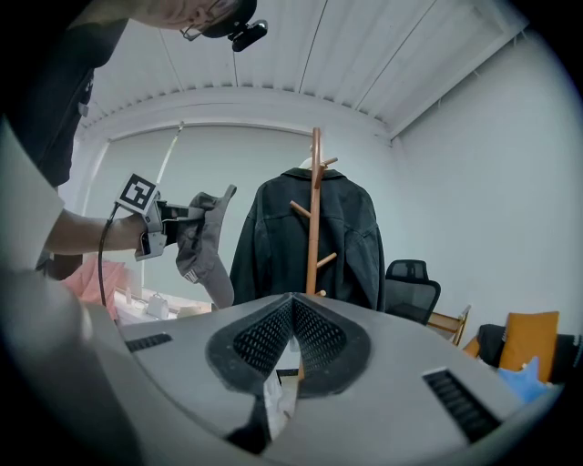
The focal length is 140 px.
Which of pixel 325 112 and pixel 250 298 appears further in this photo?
pixel 325 112

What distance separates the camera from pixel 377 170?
4.535 ft

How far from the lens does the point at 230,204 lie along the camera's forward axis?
50.74 inches

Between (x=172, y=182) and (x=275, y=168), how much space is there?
3.843 ft

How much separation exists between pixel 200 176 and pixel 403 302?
2239mm

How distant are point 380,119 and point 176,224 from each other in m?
2.36

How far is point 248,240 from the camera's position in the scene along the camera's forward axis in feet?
1.57

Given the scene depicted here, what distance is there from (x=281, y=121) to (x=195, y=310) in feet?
7.26

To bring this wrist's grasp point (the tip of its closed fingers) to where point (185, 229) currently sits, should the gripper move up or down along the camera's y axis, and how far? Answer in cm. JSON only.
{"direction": "up", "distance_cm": 5.5}

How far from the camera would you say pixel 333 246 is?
47.6 cm

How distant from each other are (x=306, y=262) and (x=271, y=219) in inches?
7.84

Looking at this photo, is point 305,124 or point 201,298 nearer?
point 201,298

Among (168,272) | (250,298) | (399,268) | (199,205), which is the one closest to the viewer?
(199,205)

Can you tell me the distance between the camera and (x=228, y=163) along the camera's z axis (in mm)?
1325

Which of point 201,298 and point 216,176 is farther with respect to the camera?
point 216,176

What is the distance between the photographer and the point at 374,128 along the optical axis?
1.39 m

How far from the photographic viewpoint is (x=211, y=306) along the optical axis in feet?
3.72

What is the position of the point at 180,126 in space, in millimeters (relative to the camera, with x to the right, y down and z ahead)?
(-1442, -1346, 1212)

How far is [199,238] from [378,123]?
2.31 metres

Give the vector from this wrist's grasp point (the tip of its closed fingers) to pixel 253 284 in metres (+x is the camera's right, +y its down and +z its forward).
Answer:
(-0.135, 0.141, 0.360)

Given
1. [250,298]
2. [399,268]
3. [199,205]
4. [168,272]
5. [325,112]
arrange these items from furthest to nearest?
[325,112] → [168,272] → [399,268] → [250,298] → [199,205]

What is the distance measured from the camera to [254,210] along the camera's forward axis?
1.645 ft

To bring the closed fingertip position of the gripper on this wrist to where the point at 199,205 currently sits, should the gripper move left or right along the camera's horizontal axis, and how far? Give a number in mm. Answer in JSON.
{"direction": "left", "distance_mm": 213}

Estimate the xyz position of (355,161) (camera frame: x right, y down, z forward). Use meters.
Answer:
(0.678, -0.749, 1.326)

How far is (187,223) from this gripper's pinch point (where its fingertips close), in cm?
28.2

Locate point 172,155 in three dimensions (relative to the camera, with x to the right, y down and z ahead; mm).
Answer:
(-1440, -904, 1208)

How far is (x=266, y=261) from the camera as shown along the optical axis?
46.1cm
